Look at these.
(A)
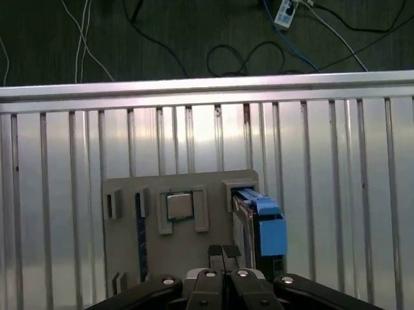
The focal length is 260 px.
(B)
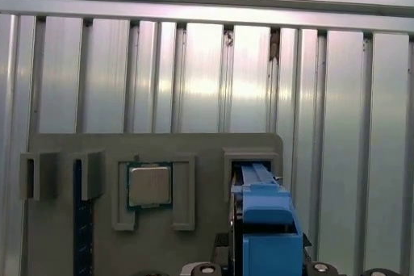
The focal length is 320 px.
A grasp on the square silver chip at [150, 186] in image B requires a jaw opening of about 32 mm.
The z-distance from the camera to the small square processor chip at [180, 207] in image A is 332 mm.
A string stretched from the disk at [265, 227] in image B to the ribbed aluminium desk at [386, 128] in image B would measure 198 mm.
